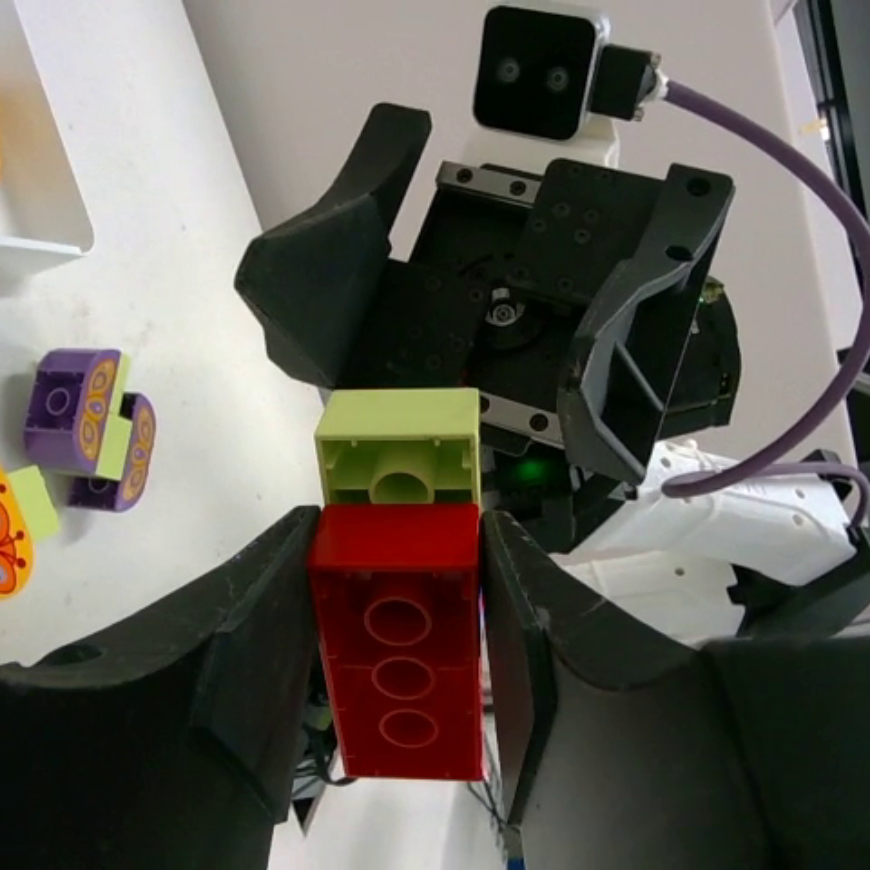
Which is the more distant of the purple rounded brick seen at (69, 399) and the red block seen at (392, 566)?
The purple rounded brick.
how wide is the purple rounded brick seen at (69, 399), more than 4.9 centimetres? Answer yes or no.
No.
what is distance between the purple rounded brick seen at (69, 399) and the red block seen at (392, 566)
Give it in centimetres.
27.0 centimetres.
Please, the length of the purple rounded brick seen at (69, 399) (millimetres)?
59 millimetres.
